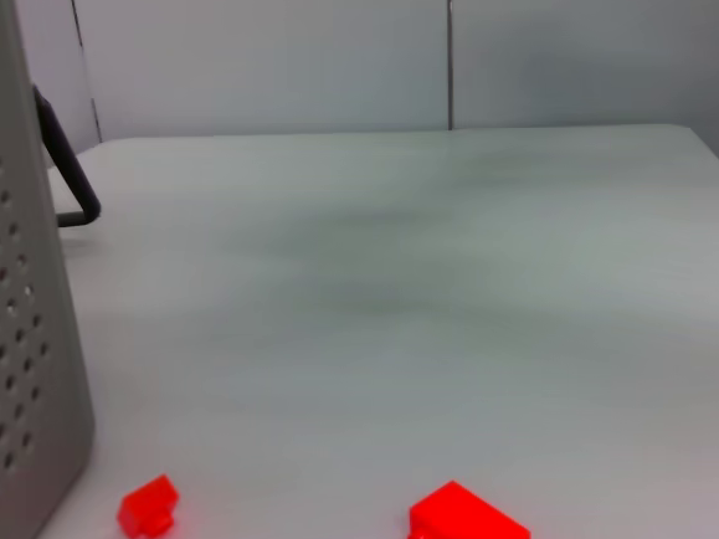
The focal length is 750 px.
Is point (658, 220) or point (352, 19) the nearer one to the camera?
point (658, 220)

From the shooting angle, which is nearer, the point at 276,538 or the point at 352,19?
the point at 276,538

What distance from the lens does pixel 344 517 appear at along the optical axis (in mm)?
250

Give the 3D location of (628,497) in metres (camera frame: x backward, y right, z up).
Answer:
(-0.248, 0.088, -0.075)

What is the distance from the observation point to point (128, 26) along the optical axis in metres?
0.79

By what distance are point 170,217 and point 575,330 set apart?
0.32m

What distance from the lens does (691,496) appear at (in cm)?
24.7

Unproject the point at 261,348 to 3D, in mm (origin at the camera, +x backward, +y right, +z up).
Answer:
(-362, -47, -38)

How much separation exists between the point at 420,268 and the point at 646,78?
40.8 centimetres

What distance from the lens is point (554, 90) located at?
0.74m

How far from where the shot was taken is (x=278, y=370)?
0.34m

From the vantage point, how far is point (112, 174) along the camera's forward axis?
688 millimetres

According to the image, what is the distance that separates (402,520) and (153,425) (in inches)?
4.64

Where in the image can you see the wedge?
(467, 529)

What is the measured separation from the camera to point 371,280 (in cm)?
42.7

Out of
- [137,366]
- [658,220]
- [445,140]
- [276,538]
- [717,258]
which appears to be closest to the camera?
[276,538]

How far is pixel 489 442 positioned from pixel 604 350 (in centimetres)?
8.7

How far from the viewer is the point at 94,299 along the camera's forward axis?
43.1 cm
